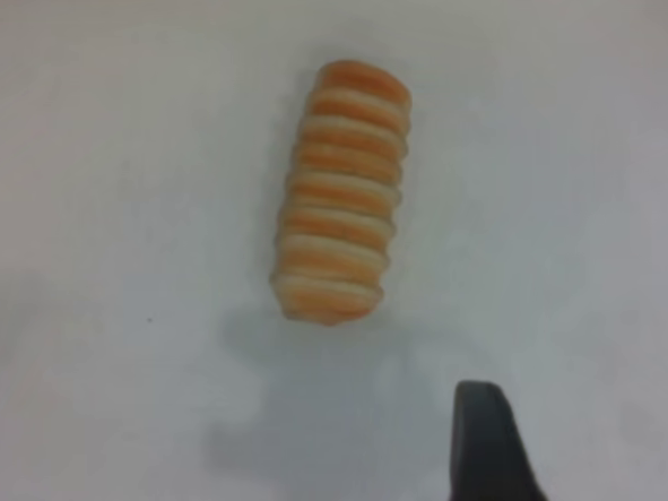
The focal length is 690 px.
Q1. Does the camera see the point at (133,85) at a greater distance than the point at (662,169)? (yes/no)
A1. no

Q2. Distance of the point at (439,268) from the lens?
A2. As far as I can tell, the point at (439,268) is 40.7 centimeters from the camera.

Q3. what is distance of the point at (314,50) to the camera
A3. The range from the camera to the point at (314,50) is 41.0 centimeters.

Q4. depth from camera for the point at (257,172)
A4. The distance from the camera to the point at (257,172) is 39.2 centimeters.

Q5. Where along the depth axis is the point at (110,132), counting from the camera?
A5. The estimated depth of the point at (110,132) from the camera is 37.9 centimeters.

